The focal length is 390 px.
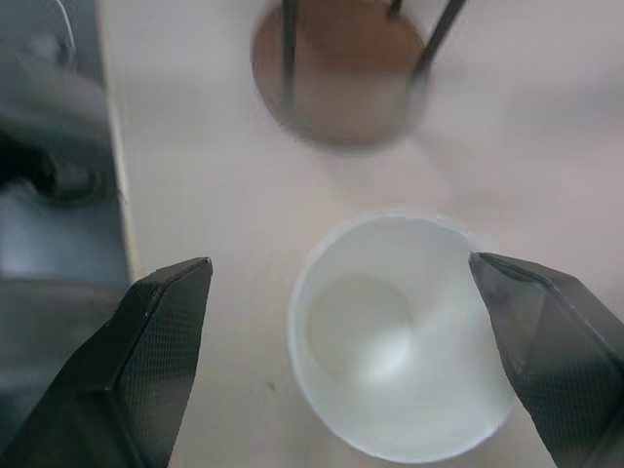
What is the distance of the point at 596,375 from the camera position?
0.061 meters

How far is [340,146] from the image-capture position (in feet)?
0.740

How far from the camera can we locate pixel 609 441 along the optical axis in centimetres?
6.1

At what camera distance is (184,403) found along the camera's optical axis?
0.262 feet

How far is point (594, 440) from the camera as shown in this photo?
6.3 cm

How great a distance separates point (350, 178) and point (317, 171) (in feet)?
0.064

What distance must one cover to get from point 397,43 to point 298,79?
0.071 m

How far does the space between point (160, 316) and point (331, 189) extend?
0.160 metres

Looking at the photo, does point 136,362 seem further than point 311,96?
No

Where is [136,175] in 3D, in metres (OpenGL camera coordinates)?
(-0.092, 0.031, -0.208)

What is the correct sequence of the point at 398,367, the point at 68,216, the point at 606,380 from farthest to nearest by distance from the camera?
the point at 68,216
the point at 398,367
the point at 606,380

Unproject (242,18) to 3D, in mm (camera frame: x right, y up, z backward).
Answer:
(-40, 133, -235)

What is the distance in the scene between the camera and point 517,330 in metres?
0.081

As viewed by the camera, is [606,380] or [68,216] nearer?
[606,380]

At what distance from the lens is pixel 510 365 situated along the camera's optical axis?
8.4 centimetres

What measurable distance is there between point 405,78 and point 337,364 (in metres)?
0.176

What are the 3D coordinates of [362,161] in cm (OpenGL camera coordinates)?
(3.2, 4.2, -22.5)

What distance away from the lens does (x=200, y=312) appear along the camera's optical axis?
93 millimetres

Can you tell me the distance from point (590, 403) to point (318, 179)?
0.564 feet

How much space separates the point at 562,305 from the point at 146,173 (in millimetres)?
199

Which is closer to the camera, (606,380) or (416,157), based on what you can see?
(606,380)

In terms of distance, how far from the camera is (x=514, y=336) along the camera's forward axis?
0.082 metres

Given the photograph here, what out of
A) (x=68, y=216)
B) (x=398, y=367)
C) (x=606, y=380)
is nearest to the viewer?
(x=606, y=380)
